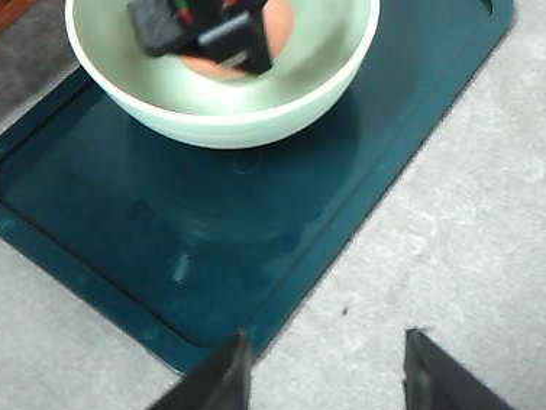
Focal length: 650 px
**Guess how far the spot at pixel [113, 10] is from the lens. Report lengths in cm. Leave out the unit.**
30.3

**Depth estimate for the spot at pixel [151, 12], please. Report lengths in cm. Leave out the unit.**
27.5

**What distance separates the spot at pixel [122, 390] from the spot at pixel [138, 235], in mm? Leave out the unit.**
67

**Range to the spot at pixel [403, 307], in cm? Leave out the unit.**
28.4

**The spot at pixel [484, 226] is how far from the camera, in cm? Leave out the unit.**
30.0

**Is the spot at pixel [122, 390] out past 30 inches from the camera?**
nope

